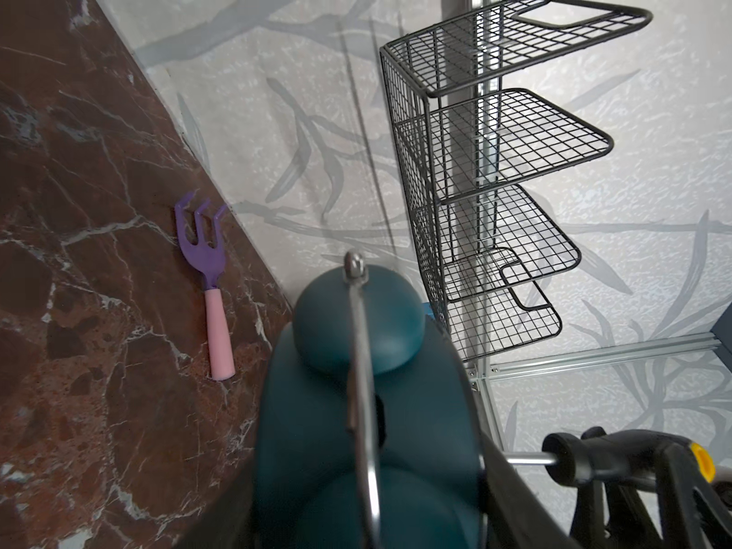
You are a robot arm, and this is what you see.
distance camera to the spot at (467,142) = 433 millimeters
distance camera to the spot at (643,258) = 593 millimeters
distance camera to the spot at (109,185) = 294 millimeters
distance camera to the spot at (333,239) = 569 millimeters
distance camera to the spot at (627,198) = 507 millimeters
